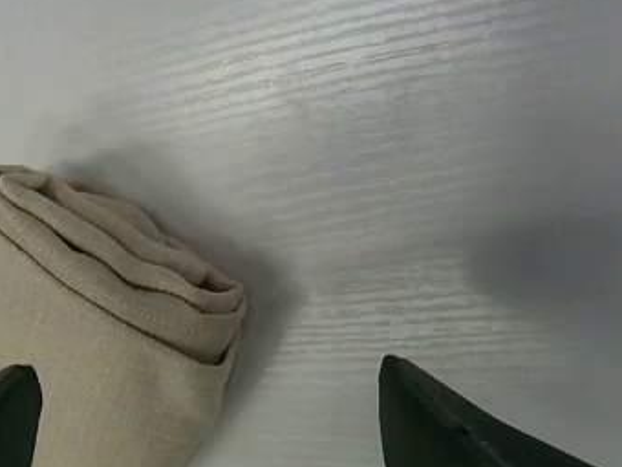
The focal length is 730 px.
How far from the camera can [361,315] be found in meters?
0.189

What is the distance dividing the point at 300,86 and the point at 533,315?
7.7 centimetres

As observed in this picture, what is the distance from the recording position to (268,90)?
0.184 metres

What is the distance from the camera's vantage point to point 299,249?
192 millimetres

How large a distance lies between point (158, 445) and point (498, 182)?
0.385 feet

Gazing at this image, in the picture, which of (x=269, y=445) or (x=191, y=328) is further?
(x=269, y=445)

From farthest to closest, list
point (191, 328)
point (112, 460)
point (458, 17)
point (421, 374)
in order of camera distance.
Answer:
1. point (112, 460)
2. point (191, 328)
3. point (458, 17)
4. point (421, 374)

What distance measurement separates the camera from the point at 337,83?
176 millimetres

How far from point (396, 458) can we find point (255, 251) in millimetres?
79

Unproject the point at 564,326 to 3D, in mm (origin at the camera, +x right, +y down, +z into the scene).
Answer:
(57, 21, 168)

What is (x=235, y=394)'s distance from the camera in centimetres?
21.4

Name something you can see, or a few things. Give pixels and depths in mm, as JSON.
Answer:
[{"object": "case", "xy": [101, 390], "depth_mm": 196}]

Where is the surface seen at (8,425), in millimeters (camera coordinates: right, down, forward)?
(-54, 34, 121)

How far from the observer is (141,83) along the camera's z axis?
199mm

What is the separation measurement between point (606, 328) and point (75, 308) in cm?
12.9

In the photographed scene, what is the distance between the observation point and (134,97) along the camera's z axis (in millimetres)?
201

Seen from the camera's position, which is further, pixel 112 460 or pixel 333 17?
pixel 112 460

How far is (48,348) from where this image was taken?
0.199 m
